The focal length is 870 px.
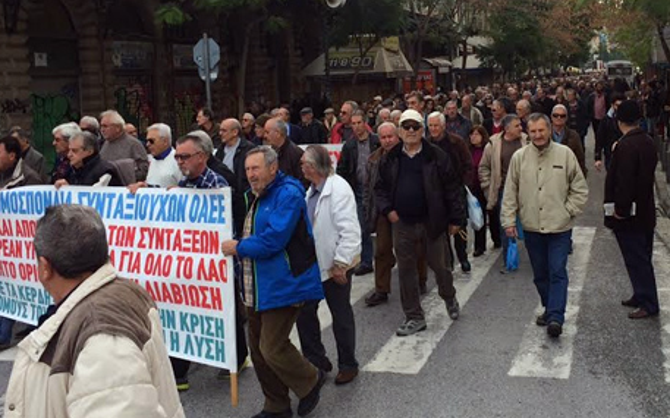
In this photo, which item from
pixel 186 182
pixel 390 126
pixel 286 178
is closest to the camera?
pixel 286 178

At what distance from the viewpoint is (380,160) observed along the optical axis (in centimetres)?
765

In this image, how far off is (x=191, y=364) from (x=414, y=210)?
2203 millimetres

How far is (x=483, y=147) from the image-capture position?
11129mm

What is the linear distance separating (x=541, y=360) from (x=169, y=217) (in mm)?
2972

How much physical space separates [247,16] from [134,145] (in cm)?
1523

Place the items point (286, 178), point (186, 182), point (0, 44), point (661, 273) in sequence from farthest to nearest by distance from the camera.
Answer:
point (0, 44) → point (661, 273) → point (186, 182) → point (286, 178)

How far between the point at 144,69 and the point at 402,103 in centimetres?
834

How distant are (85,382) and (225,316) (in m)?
3.59

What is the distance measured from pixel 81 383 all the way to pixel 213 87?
24.5 m

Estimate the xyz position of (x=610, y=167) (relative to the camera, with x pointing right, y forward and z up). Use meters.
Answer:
(2.41, 7.51, 0.36)

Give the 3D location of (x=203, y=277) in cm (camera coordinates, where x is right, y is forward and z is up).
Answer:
(-90, 600, -47)

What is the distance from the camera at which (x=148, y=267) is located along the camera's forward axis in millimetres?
6347

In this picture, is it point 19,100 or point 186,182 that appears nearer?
point 186,182

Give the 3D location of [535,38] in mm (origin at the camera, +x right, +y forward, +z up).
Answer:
(10573, 45253, 8952)

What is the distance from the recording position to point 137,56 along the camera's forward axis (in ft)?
73.7

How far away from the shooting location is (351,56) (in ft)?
105

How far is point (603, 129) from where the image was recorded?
15.0m

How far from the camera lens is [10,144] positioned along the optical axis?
790 cm

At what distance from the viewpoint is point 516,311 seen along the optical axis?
807 centimetres

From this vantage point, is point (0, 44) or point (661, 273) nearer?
point (661, 273)

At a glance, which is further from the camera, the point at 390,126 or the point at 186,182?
the point at 390,126

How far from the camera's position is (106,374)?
2316mm
